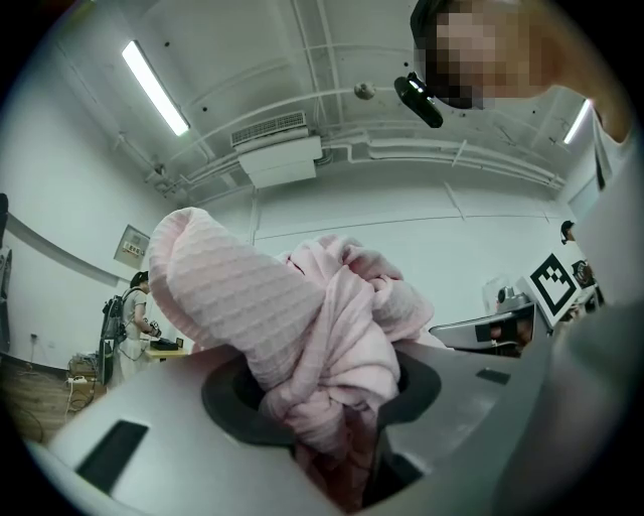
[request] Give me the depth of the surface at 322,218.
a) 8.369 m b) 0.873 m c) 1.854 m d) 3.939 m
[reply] c
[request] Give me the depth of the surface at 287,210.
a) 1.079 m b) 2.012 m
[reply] b
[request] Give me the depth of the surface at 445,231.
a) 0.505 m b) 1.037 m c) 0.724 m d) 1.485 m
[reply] d
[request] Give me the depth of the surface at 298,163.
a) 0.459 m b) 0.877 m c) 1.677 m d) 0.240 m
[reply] c
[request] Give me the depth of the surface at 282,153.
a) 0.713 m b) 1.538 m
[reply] b
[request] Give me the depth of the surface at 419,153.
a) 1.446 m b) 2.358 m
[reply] a
